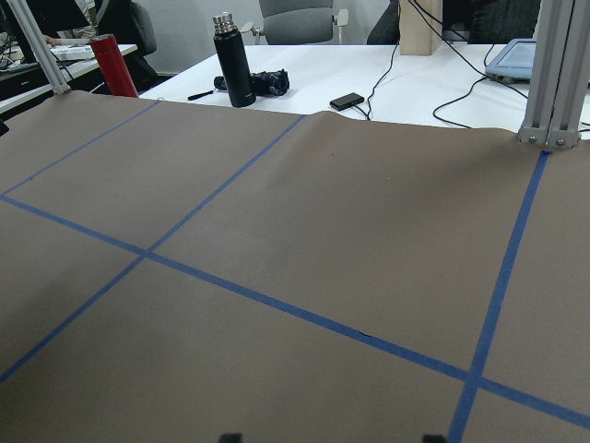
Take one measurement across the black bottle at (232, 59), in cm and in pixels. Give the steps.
True size ≈ 6.6 cm
Edges: (220, 63), (245, 56)
Size in the image = √((245 - 220)² + (63 - 56)²) = 26 px
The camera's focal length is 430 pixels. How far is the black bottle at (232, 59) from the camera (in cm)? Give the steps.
Depth = focal length · true size / size in the image = 430 · 6.6 / 26 = 109.2 cm
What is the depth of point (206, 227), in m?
0.57
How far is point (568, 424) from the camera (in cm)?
30.1
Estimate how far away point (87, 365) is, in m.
0.42
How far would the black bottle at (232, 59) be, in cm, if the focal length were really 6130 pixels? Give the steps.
Depth = focal length · true size / size in the image = 6130 · 6.6 / 26 = 1556.1 cm
